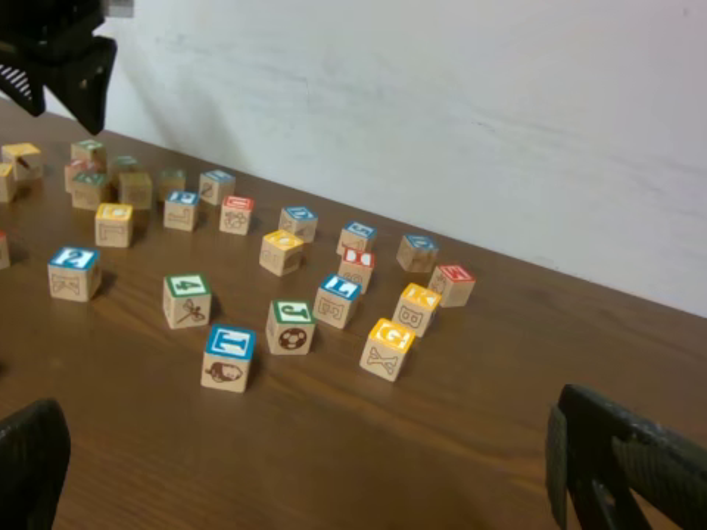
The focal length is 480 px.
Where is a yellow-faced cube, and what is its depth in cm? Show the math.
Location: (389, 340)
Edge pixels: (375, 373), (396, 324)
Apparent span = sqrt((396 - 375)^2 + (373 - 324)^2) = 53 px
Real span: about 4.0 cm
Distance = focal length * real span / apparent span = 480 * 4.0 / 53 = 36.2 cm
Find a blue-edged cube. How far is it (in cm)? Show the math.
Location: (229, 348)
Edge pixels: (221, 389), (234, 327)
Apparent span = sqrt((234 - 221)^2 + (389 - 327)^2) = 63 px
Real span: about 4.2 cm
Distance = focal length * real span / apparent span = 480 * 4.2 / 63 = 32.0 cm
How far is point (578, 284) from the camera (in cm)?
57.6
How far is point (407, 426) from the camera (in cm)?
32.9
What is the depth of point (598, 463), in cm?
8.1
